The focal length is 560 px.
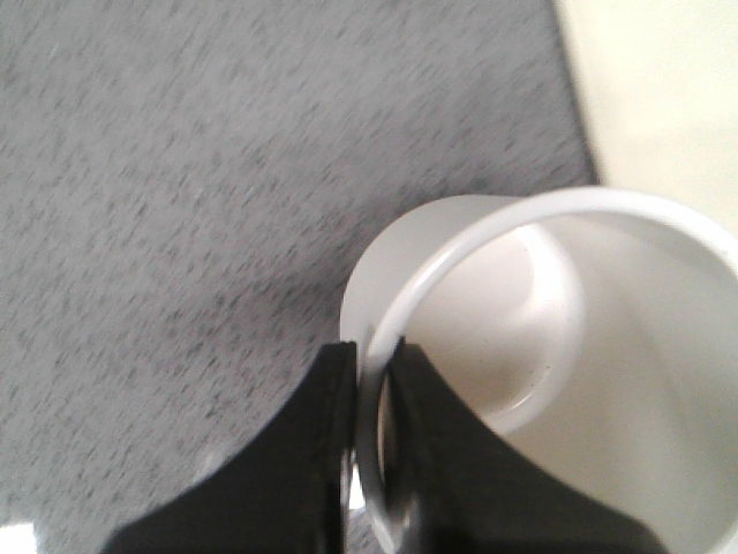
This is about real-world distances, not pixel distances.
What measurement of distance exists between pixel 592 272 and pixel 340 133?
0.137 metres

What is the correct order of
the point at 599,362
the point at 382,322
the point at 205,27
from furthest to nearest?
1. the point at 205,27
2. the point at 599,362
3. the point at 382,322

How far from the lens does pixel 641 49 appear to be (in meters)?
0.260

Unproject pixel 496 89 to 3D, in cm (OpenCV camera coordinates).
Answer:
(5.9, -7.6, 26.5)

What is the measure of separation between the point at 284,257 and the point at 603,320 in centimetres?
14.1

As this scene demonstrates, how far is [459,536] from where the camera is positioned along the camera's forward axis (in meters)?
0.060

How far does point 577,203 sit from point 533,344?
0.097 m

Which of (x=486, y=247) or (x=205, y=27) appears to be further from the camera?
(x=205, y=27)

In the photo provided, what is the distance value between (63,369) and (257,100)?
155 mm

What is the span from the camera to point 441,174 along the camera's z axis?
26.3 cm

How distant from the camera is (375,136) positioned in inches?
10.52

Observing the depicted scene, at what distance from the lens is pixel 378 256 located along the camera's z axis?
22.5 centimetres

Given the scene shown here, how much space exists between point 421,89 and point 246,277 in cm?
12.1

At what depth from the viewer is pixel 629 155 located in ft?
0.837

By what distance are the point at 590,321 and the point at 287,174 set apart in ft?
0.492

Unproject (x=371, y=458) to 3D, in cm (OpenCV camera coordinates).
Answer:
(0.0, 4.2, 11.5)

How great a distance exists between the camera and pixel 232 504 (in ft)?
0.211

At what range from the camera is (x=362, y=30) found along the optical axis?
0.274 metres

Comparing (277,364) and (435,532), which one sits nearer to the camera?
(435,532)

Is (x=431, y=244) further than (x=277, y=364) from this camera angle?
No

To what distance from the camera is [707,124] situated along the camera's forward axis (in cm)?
25.4

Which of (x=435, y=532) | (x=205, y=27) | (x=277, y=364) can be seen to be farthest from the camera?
(x=205, y=27)

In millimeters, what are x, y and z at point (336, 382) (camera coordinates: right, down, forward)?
(-6, 23, 101)
